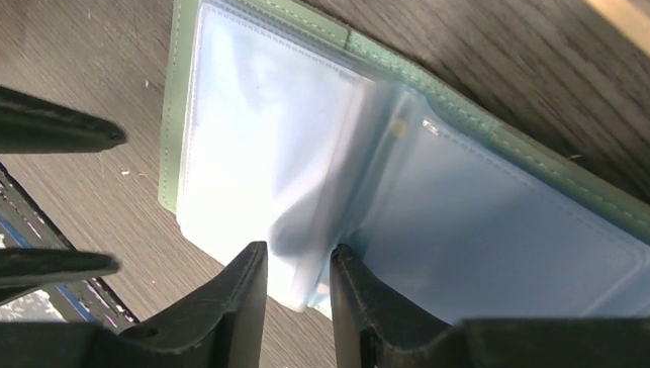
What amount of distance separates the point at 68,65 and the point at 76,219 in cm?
11.1

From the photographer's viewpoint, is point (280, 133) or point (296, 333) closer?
point (280, 133)

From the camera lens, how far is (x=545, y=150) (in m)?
0.10

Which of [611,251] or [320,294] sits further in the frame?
[320,294]

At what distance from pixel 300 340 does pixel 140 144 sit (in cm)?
11.2

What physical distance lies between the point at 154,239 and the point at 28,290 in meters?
0.08

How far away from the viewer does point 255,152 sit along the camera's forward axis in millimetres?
140

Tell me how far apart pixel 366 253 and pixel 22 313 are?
1.451ft

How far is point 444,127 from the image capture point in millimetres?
107

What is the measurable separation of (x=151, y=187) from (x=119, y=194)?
0.100 feet

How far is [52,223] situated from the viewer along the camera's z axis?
287 mm

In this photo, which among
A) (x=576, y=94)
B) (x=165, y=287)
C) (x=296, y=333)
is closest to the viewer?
(x=576, y=94)

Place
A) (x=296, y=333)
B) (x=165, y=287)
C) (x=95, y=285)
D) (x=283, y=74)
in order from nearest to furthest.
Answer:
1. (x=283, y=74)
2. (x=296, y=333)
3. (x=165, y=287)
4. (x=95, y=285)

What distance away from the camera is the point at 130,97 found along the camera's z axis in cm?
17.6

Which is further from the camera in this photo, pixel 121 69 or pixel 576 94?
pixel 121 69

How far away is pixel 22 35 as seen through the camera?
19.8 cm

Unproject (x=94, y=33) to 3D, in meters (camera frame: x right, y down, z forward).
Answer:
(-0.091, -0.059, 0.170)

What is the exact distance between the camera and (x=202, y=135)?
0.483 feet

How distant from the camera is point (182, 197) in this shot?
6.62 inches

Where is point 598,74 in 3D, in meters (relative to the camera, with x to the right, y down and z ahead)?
(0.056, -0.022, 0.092)

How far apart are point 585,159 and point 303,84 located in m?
0.07

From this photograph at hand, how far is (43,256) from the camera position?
0.12 metres

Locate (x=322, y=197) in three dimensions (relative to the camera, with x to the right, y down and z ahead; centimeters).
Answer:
(-0.1, 0.4, 13.3)
